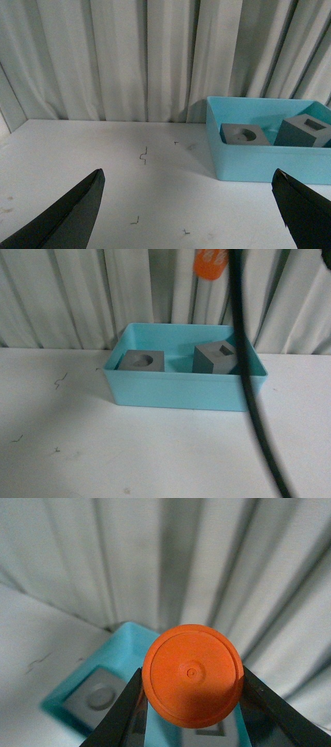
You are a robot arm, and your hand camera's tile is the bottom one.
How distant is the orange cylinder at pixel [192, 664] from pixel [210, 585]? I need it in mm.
Around 269 millimeters.

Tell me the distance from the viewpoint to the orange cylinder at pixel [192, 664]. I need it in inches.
Around 3.5 inches.

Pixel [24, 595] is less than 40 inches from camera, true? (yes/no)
Yes.

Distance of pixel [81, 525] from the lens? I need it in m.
Around 0.358 meters.

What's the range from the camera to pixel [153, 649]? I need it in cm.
Around 9.2 centimeters.

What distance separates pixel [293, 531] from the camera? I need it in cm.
Around 22.8 centimeters.

